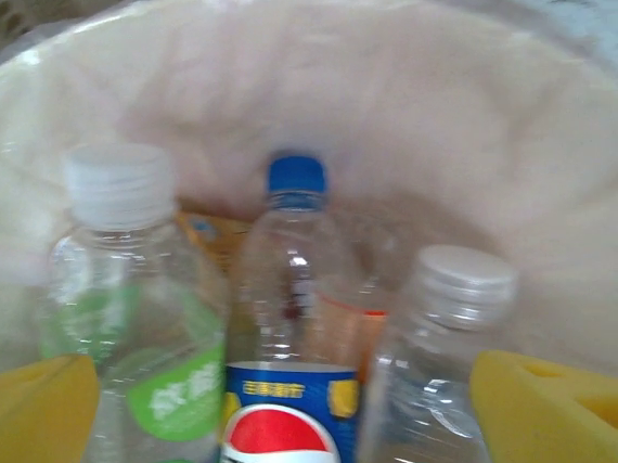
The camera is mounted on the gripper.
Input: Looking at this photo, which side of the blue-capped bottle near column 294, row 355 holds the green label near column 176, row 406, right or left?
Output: Left
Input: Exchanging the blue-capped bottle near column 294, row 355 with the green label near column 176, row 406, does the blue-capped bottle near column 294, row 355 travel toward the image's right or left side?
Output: Left
